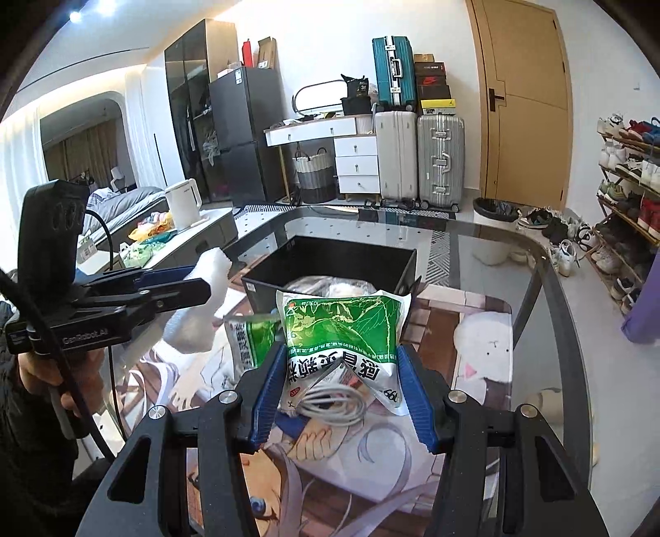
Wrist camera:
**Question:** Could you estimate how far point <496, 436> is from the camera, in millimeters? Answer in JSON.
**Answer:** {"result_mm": 60}

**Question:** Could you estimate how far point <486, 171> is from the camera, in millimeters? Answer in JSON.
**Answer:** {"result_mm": 1846}

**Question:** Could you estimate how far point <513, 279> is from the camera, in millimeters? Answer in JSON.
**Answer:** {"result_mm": 362}

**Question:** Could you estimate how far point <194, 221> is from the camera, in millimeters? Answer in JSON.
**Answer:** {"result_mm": 1067}

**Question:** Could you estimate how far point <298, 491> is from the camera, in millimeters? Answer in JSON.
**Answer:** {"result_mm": 154}

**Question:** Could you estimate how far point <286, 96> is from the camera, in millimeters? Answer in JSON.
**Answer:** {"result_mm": 1980}

